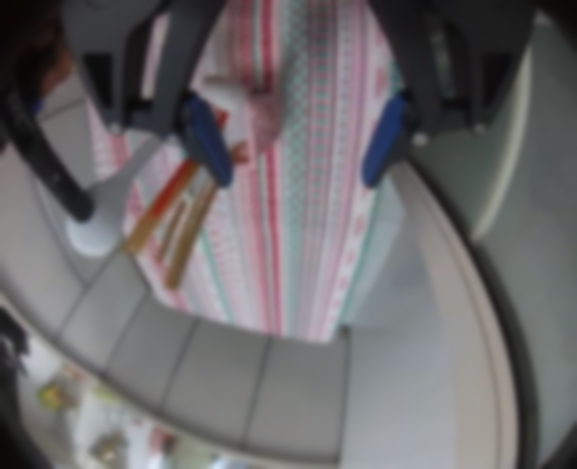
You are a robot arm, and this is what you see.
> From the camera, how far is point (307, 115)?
Around 246 mm
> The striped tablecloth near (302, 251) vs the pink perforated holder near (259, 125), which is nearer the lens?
The pink perforated holder
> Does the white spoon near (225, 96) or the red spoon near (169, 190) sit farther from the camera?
The red spoon
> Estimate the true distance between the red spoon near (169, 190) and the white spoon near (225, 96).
Around 105 mm
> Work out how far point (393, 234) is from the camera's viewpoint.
Around 713 mm
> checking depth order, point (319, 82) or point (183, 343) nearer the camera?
Point (319, 82)
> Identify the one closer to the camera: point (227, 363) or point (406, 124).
Point (406, 124)
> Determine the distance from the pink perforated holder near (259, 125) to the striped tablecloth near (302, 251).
Around 247 mm
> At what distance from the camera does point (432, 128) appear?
Around 65 mm
